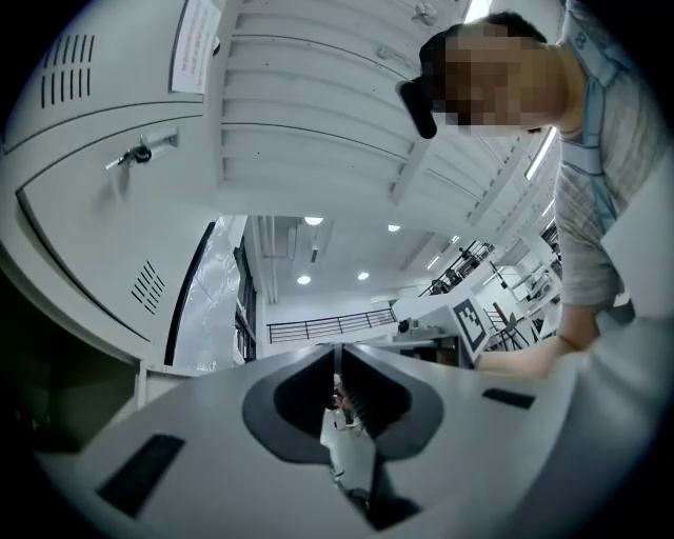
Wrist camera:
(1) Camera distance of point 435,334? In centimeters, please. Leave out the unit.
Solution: 15.4
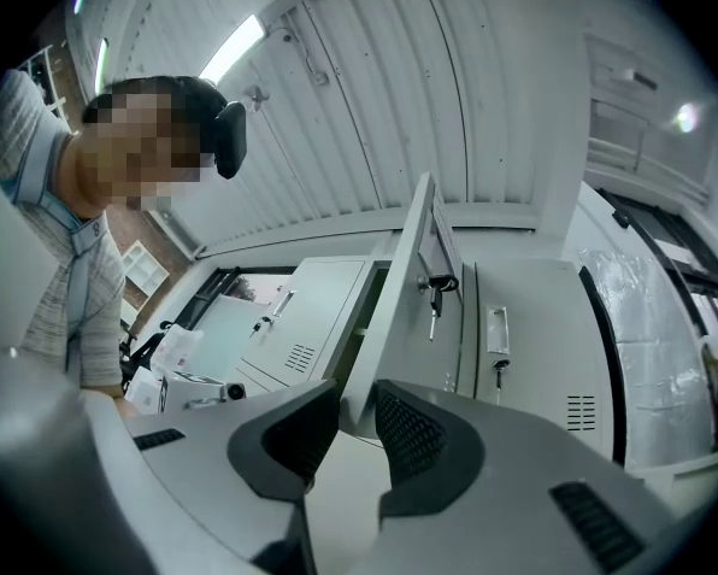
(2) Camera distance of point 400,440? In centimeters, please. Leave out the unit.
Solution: 7.9
